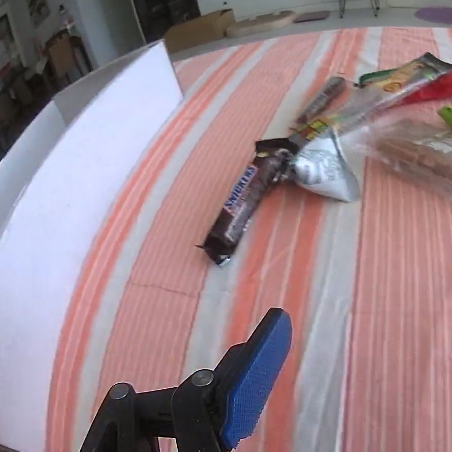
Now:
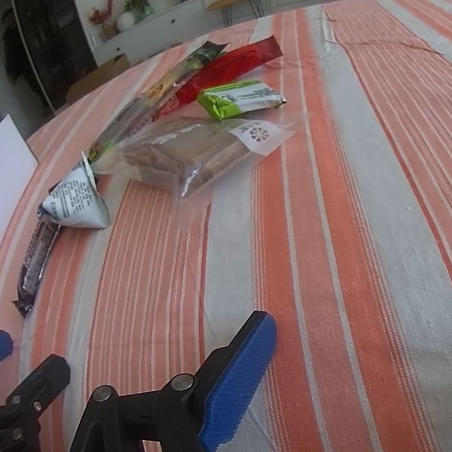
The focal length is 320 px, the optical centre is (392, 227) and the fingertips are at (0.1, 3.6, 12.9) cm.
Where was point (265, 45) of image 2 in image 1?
out of view
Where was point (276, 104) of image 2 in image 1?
out of view
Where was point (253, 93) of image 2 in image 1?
out of view
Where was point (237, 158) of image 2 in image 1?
out of view
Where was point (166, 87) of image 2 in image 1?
[405, 88]
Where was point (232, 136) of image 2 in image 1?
out of view
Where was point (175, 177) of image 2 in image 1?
out of view
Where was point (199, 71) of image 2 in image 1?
[430, 82]
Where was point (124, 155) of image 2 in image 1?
[377, 141]
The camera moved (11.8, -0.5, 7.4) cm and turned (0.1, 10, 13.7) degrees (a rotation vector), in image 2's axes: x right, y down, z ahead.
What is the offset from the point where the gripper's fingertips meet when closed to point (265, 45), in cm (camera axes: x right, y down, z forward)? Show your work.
Same point in image 1: out of view, so can't triangulate
Depth by eye: about 24.0 cm
Right of the camera: about -11.6 cm
Down from the camera: about -16.6 cm
From the fingertips = (right, down, depth) - fingertips = (-11.6, -16.6, 24.0) - (0.1, 3.6, 12.9) = (-11.7, -20.2, 11.1) cm
Would the fingertips close on that exact spot? no
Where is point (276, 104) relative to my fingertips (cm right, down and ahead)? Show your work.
Same point in image 1: out of view, so can't triangulate
Depth by eye: about 20.0 cm
Right of the camera: about -8.1 cm
Down from the camera: about -8.6 cm
From the fingertips = (right, down, depth) - fingertips = (-8.1, -8.6, 20.0) - (0.1, 3.6, 12.9) = (-8.2, -12.2, 7.1) cm
Would the fingertips close on that exact spot? no
